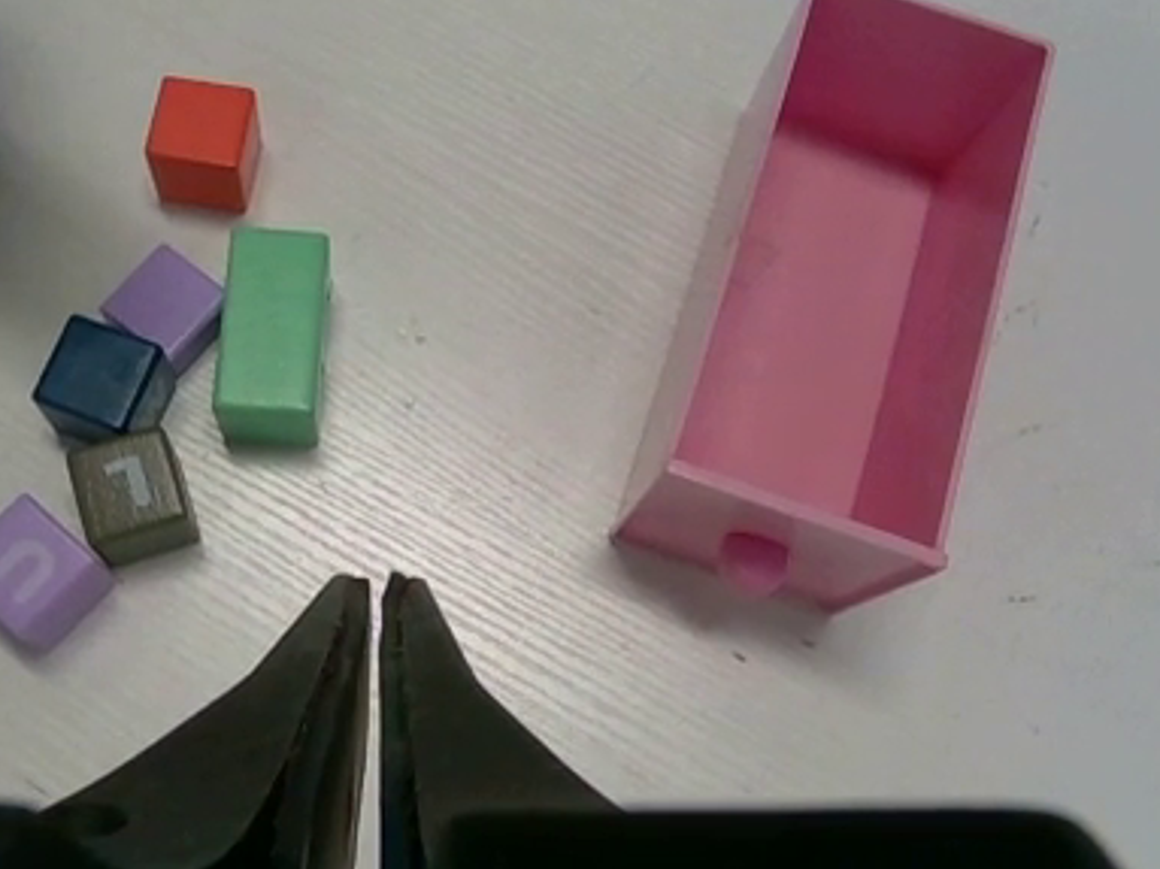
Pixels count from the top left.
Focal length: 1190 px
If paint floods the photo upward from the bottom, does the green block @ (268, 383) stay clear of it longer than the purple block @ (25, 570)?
yes

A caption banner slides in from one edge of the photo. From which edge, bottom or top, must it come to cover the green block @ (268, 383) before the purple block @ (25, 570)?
top

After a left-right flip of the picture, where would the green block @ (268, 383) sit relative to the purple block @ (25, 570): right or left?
left

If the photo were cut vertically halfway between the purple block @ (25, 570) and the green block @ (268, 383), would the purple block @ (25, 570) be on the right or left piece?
left

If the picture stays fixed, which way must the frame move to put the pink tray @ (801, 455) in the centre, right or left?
right

